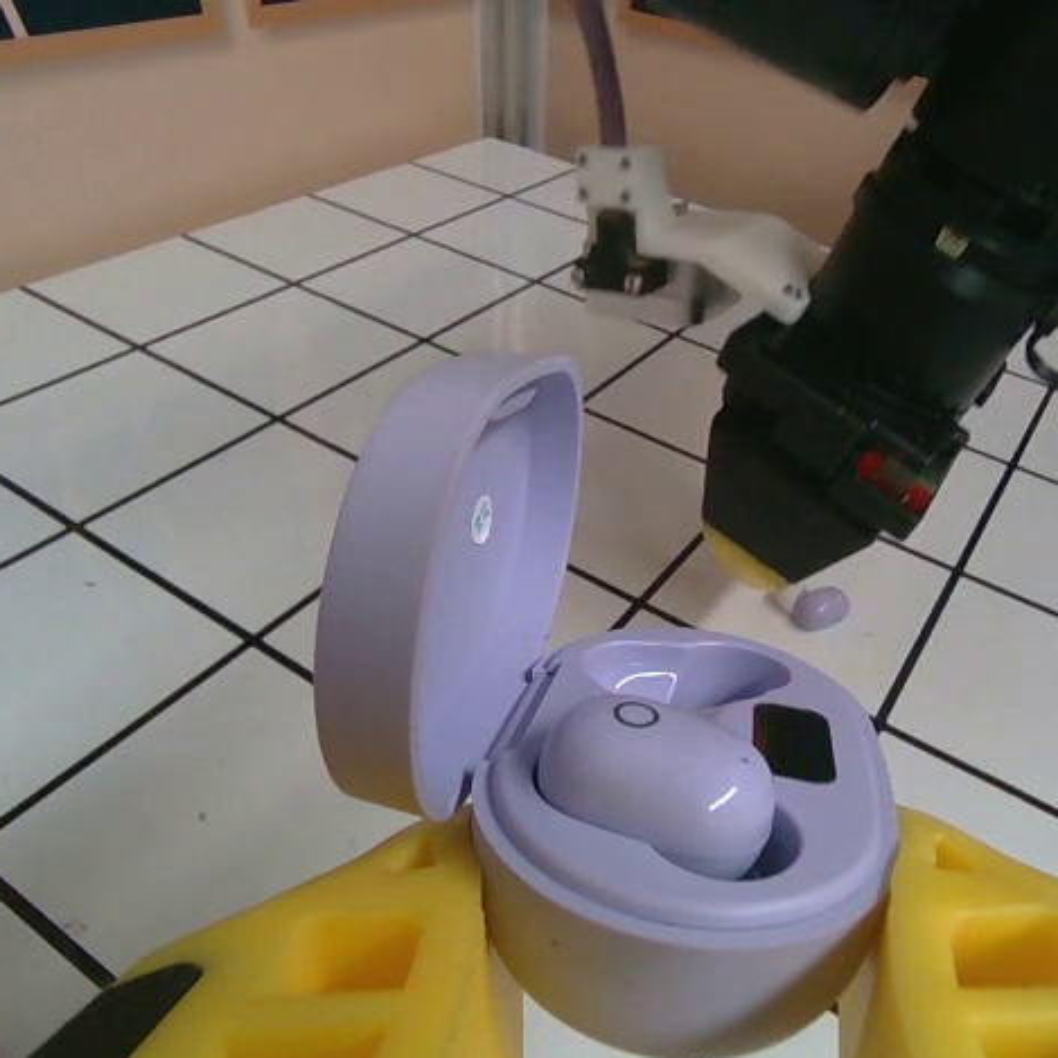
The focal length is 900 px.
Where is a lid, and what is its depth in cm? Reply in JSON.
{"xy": [418, 596], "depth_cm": 7.2}
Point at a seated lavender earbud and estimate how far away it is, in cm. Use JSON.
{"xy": [639, 768], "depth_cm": 7.5}
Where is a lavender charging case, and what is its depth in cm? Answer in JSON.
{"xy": [664, 959], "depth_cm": 6.6}
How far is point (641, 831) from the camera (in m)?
0.07
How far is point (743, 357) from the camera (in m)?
0.23
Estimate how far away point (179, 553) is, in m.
0.34
